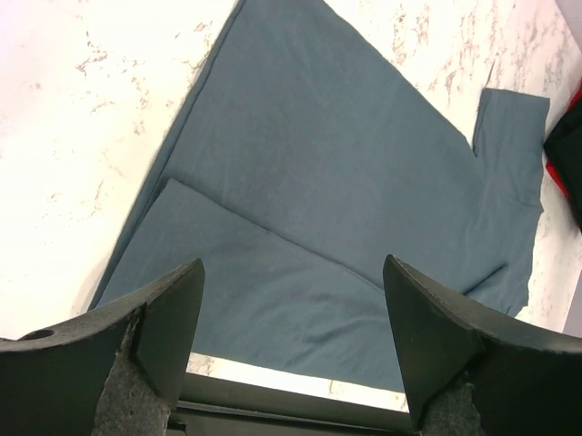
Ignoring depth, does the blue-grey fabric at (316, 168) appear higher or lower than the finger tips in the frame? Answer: In the frame, the blue-grey fabric at (316, 168) appears higher than the finger tips.
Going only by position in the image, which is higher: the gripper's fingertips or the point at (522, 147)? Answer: In the image, the point at (522, 147) appears higher than the gripper's fingertips.
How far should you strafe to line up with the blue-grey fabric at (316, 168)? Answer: The lateral move that lines the hand up with the blue-grey fabric at (316, 168) is 2.3 cm right.
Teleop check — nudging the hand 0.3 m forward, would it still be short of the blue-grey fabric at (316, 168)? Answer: no
